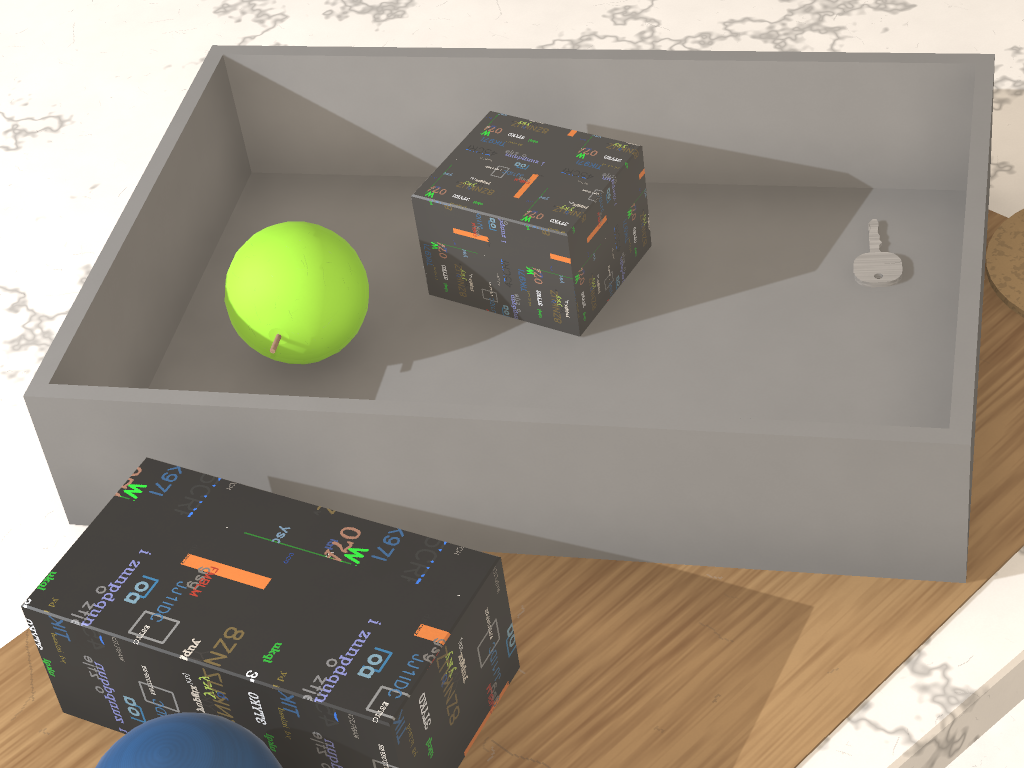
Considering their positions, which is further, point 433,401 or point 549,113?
point 549,113

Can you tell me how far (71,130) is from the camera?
1.157 meters

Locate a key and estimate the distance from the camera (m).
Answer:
[877,263], 0.982 m

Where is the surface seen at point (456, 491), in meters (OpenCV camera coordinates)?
(-0.022, 0.043, 0.861)

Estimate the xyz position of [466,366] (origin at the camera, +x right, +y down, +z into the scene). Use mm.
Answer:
(-21, -8, 966)

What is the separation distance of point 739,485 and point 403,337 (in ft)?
0.722

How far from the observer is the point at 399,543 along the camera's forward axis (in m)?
0.801

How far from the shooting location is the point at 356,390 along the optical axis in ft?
3.157

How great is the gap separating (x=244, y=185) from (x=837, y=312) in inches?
12.55

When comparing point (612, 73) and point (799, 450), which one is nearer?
point (799, 450)

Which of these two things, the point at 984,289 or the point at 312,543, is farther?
the point at 984,289

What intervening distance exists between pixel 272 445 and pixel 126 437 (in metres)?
0.063

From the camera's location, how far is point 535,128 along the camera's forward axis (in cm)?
99.6

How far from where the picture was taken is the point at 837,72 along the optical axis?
3.245 feet

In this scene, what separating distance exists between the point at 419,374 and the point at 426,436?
0.126 metres

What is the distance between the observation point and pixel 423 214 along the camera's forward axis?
97.2 centimetres

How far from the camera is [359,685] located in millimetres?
751

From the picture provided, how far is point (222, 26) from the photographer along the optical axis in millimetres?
1220
